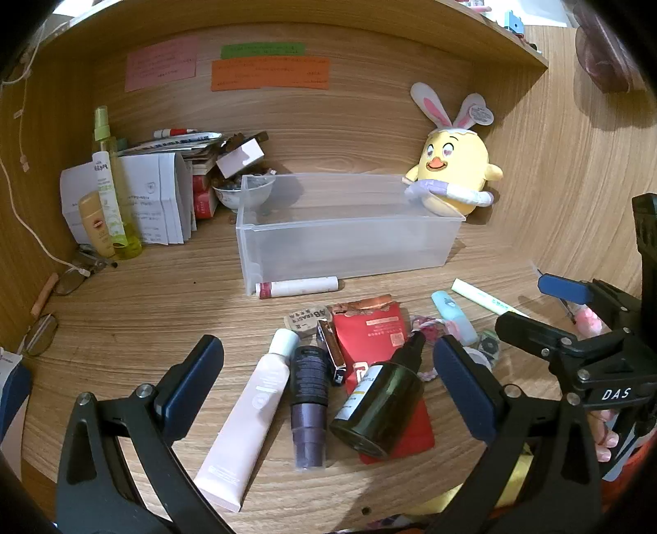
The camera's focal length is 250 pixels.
Input: depth of the dark bottle at (380, 405)
Use metres. Number only.
Output: 0.121
Input: Would you say the small brown box at (331, 353) is behind the purple bottle at (308, 407), depth-wise, from the camera's view?
Output: Yes.
Input: How far away from the viewer does the pink tube at (250, 415) sit, in metres? Number only.
Output: 0.137
Input: whats closer to the camera pixel (185, 340) or pixel (254, 370)
Output: pixel (254, 370)
Input: How far into the scene is the red pouch at (369, 341), counting from the camera, in metres? Number only.
Output: 0.185
Input: How far from the dark bottle at (380, 405) is the red pouch at (369, 341), in metres? Number only.
Output: 0.067
